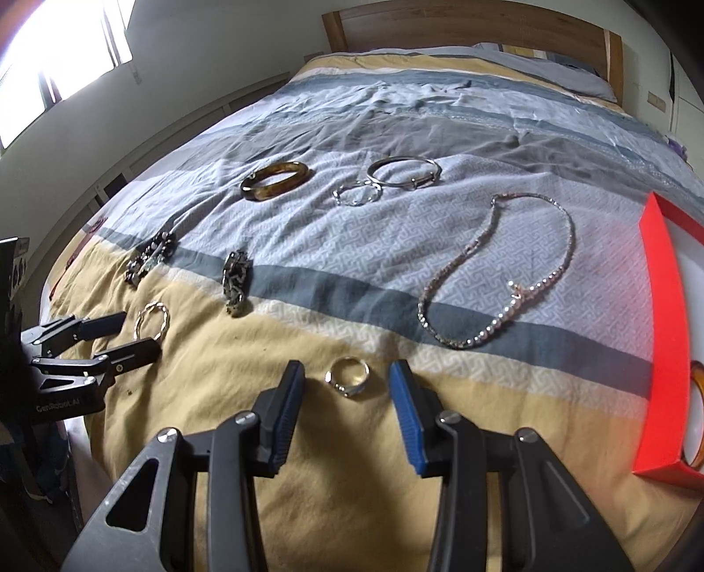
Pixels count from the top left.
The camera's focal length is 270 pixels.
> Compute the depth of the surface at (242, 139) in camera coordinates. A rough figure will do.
~417 millimetres
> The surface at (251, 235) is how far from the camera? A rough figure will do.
~210 millimetres
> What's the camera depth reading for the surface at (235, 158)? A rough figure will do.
~364 millimetres
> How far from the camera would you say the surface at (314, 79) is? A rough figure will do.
~925 millimetres
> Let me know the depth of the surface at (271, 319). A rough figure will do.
~150 millimetres
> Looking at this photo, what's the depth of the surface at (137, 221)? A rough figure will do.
~318 millimetres
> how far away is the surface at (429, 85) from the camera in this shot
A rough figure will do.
~541 millimetres
